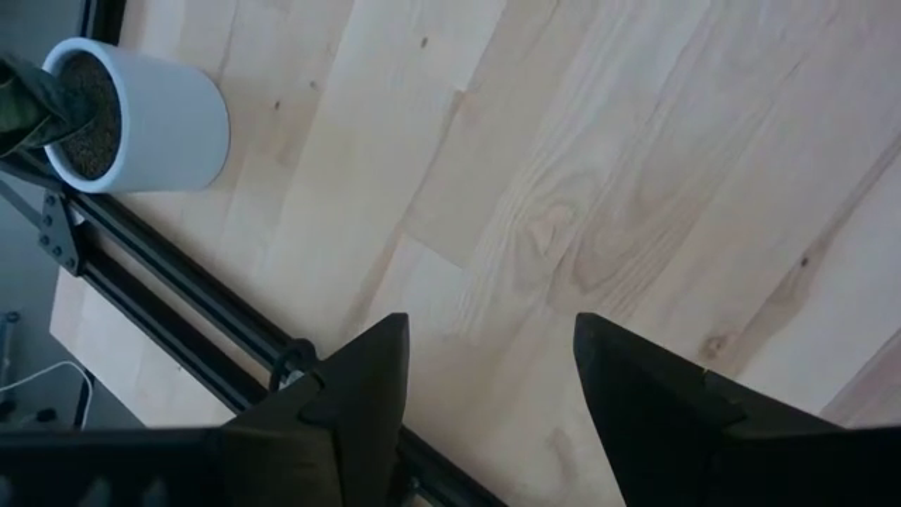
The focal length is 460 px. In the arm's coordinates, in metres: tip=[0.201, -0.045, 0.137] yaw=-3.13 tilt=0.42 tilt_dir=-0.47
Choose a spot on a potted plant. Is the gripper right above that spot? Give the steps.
Potted plant: at (120, 110)
Going straight down, the gripper lands at: (577, 251)
Offset right in the picture ≈ -0.267 m
Offset up in the picture ≈ 0.083 m
Picture right, in the arm's axes = (cos(yaw), sin(yaw)) = (cos(-3.13), sin(-3.13)) = (-1.000, -0.012)
Picture up, in the arm's axes = (-sin(yaw), cos(yaw)) = (0.012, -1.000)
Move = offset right × picture right + offset up × picture up = -0.267 × (-1.000, -0.012) + 0.083 × (0.012, -1.000) = (0.268, -0.080) m
New position = tip + move = (0.201, -0.045) + (0.268, -0.080) = (0.469, -0.125) m
Distance to move = √(0.268² + (-0.080)²) = 0.280 m
Lined up (within 0.02 m)? 0.280 ≥ 0.02, so no
